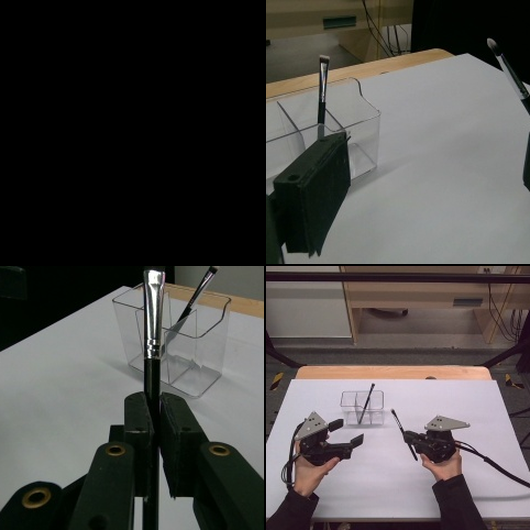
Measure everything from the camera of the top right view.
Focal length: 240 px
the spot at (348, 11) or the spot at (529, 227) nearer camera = The spot at (529, 227).
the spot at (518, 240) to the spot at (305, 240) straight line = 0.253 meters.
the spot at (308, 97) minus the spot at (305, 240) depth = 0.188 meters.
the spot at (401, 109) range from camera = 0.414 meters.
